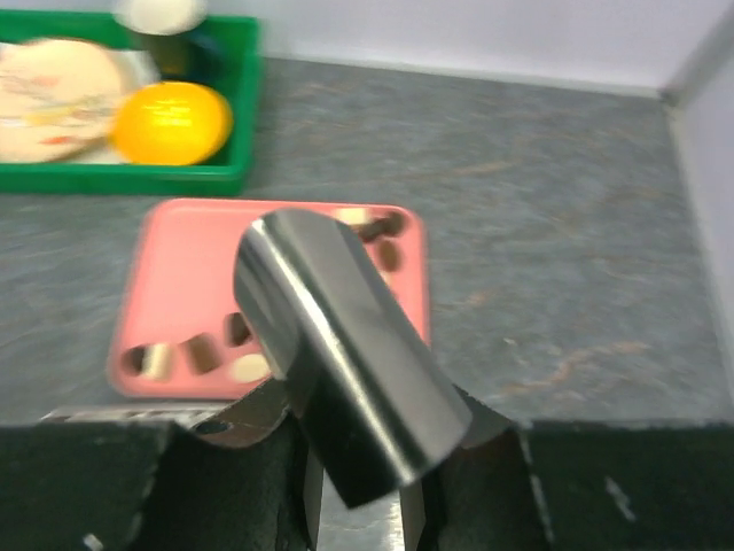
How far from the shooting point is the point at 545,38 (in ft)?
1.958

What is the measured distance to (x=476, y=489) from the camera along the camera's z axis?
5.0cm

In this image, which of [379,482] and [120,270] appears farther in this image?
[120,270]

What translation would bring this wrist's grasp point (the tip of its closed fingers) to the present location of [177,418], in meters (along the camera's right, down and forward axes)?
(-0.166, 0.106, 0.249)

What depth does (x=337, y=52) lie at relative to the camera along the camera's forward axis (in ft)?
2.080

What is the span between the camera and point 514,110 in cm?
59.8

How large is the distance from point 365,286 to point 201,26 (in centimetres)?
53.0

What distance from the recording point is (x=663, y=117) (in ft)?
1.991

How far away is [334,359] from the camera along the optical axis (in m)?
0.072

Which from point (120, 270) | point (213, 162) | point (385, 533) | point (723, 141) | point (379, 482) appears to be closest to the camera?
point (379, 482)

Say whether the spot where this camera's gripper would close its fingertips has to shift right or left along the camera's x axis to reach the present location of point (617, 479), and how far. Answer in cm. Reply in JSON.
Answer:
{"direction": "right", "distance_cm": 2.0}

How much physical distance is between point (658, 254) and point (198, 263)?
0.525 meters

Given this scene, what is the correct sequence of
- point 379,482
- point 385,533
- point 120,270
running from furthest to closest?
point 120,270
point 385,533
point 379,482

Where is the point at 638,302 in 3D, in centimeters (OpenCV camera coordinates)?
(30.3, 2.9, 49.3)

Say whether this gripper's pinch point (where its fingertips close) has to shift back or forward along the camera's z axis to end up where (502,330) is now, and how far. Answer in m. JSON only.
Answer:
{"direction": "forward", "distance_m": 0.324}

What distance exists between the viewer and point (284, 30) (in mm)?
618

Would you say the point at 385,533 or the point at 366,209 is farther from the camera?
the point at 366,209

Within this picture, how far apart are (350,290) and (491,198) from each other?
497 mm

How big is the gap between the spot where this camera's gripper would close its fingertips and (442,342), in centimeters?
33.0

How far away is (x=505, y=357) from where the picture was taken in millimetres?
461

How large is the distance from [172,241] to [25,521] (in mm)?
506

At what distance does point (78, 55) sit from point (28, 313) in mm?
336

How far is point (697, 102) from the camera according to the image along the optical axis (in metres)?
0.600

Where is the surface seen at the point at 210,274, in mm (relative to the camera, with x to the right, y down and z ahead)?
(-166, -1, 482)

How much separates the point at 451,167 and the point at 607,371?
0.954ft

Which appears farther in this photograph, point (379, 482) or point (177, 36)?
point (177, 36)

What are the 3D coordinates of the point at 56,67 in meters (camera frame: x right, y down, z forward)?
(-0.390, -0.265, 0.561)
